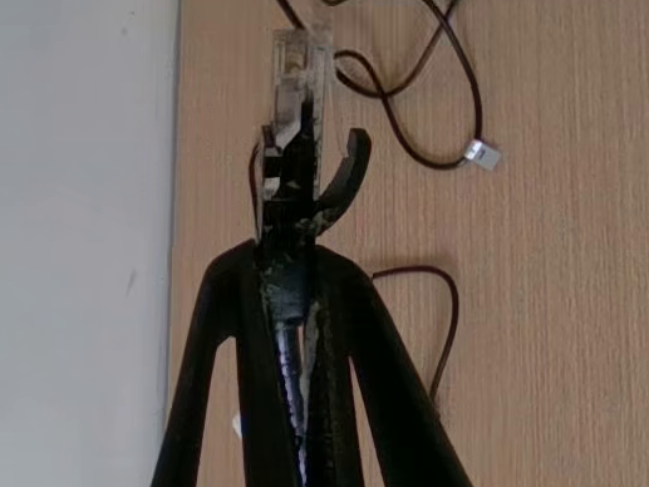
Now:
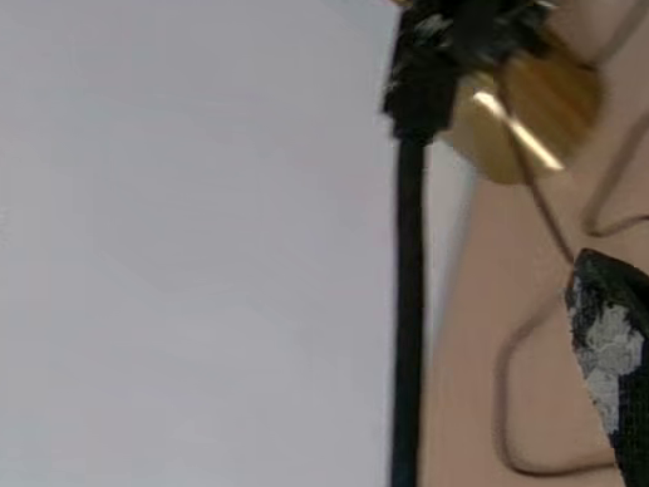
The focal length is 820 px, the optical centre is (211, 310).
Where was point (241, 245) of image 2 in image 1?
out of view
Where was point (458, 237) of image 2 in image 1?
[178, 18]
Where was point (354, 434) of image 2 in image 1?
[101, 280]
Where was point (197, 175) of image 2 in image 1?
out of view
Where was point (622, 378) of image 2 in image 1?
on the gripper
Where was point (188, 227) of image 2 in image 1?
out of view
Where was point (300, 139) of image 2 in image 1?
out of view
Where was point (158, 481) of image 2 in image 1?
out of view
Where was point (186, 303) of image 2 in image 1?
out of view
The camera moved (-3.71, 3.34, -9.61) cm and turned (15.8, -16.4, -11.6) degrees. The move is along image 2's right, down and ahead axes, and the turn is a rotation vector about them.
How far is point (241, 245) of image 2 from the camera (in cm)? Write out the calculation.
Same point in image 1: out of view, so can't triangulate
Estimated depth ≈ 57.0 cm
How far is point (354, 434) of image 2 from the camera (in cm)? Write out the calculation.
Same point in image 1: (101, 280)
Lens distortion: small
Without the rotation = (101, 280) rotated by (-15.8, 16.4, 11.6) degrees = (322, 512)
Parallax in y = 512 - 434 = 78 px
Pixels from centre = 512 - 310 = 202 px
Depth = (focal length · move down - pixels from centre · move ahead) / parallax = (820 · 3.34 - 202 · (-9.61)) / 78 = (2738.8 - (-1941.22)) / 78 = 4680.02 / 78 = 60.0 cm
